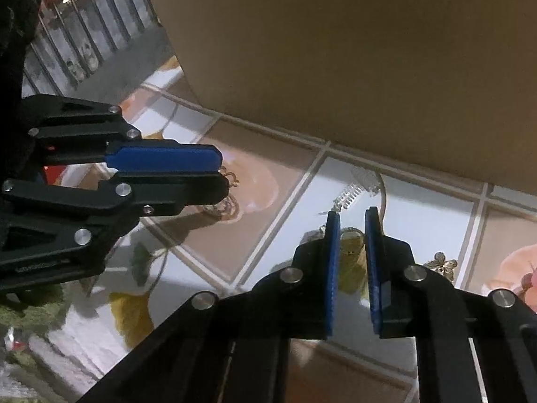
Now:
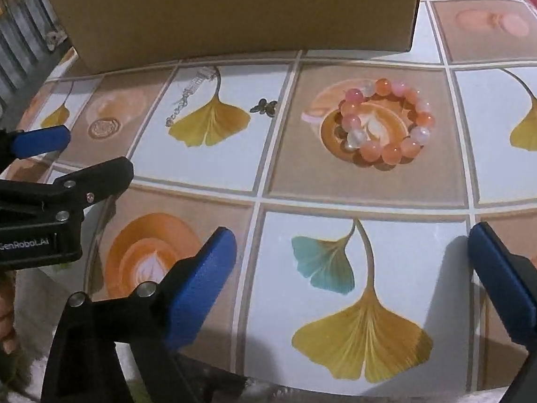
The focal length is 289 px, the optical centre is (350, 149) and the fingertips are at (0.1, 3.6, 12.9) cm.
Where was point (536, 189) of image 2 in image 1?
out of view
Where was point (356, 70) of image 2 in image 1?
out of view
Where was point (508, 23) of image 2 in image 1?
out of view
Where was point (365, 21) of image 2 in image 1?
out of view
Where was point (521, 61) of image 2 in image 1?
out of view
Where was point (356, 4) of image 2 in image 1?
out of view
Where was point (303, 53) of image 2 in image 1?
[488, 190]
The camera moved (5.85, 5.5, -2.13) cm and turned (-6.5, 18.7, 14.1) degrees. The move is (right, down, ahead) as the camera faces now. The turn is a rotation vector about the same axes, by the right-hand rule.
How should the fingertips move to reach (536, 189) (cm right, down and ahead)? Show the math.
Match in image 1: out of view, so can't triangulate
Estimated depth ≈ 11.6 cm
Right of the camera ≈ 8.9 cm
Down from the camera ≈ 2.0 cm
Offset = (right, down, depth) - fingertips = (8.9, 2.0, 11.6) - (0.1, 3.6, 12.9) = (8.8, -1.6, -1.3) cm
Would closing now pinch that exact spot? no
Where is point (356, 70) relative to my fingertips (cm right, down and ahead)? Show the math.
Match in image 1: out of view, so can't triangulate
Estimated depth ≈ 17.3 cm
Right of the camera = (x - centre x) * depth / focal length = (356 - 350) * 17.3 / 289 = 0.4 cm
Down from the camera = (y - centre y) * depth / focal length = (70 - 149) * 17.3 / 289 = -4.7 cm
Offset = (right, down, depth) - fingertips = (0.4, -4.7, 17.3) - (0.1, 3.6, 12.9) = (0.3, -8.3, 4.4) cm
Would closing now pinch that exact spot? no
